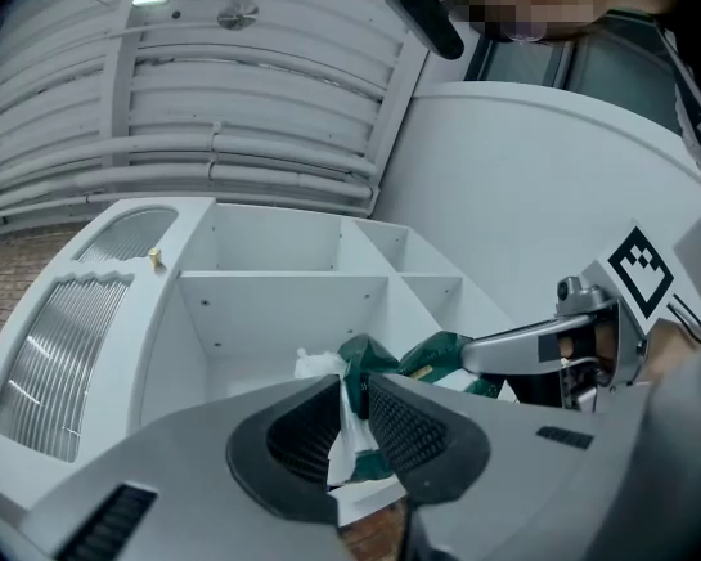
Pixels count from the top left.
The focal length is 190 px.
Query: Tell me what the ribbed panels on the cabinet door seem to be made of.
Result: They seem to be made of clear fluted glass or plastic.
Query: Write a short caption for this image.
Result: Gripper jaws hold a crinkly green and white package in front of an open white cabinet.
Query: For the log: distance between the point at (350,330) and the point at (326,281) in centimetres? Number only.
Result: 18.8
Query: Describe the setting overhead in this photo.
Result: It is an indoor space with a white-painted, ridged ceiling and pipes running across it.
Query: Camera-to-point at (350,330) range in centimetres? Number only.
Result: 48.1
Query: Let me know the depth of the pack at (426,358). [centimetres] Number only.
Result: 15.1
